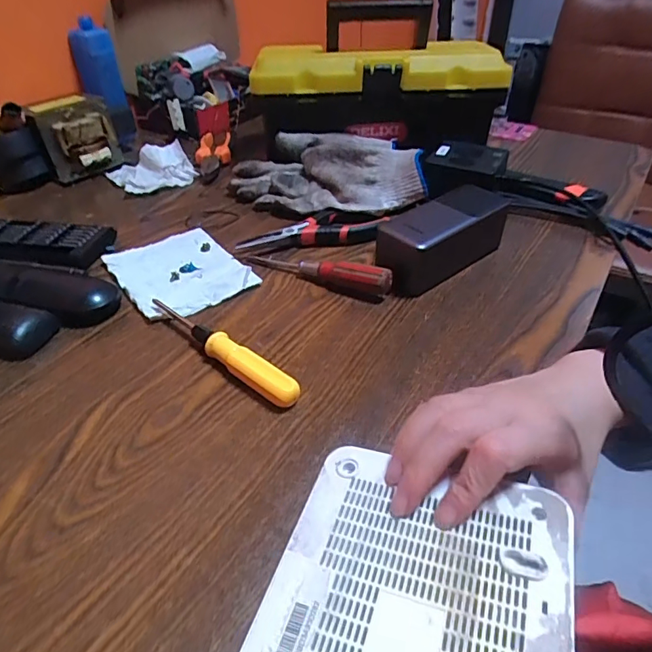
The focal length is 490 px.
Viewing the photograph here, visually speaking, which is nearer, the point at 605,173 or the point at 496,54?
the point at 496,54

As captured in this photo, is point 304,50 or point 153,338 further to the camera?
point 304,50

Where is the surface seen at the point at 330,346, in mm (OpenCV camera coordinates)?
(3, 16, 376)

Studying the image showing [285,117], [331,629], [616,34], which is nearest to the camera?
[331,629]

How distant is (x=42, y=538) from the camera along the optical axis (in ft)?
0.85

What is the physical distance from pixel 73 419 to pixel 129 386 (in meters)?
0.04

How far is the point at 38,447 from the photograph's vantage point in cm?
30.4

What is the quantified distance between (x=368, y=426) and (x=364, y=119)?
1.301ft

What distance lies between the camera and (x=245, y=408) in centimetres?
32.8

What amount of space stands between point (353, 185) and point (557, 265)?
8.54 inches

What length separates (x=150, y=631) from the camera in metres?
0.22

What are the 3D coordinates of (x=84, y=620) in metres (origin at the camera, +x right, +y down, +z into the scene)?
(-0.113, 0.138, 0.228)

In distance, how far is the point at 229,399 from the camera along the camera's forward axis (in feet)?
1.09

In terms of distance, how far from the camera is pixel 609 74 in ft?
3.20

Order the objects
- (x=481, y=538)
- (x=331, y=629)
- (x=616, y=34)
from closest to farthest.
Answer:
1. (x=331, y=629)
2. (x=481, y=538)
3. (x=616, y=34)

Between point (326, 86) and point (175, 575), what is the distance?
0.49 metres

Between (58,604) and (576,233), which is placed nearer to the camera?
(58,604)

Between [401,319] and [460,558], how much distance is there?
0.22 meters

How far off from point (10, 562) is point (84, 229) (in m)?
0.32

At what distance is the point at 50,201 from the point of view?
58.2 cm

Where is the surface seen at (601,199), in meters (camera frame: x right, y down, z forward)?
(0.293, -0.134, 0.516)

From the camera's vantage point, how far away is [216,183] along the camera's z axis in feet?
1.93

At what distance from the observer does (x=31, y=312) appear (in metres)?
0.37
